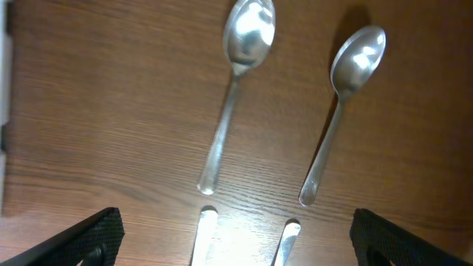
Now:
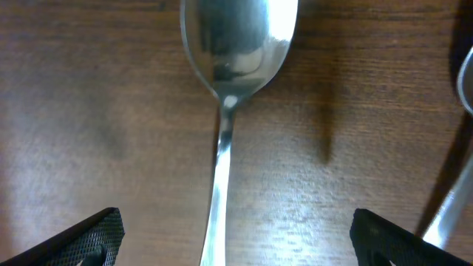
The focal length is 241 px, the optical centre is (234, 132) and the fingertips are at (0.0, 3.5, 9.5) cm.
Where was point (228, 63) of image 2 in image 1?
[244, 49]
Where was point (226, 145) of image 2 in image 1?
[234, 96]
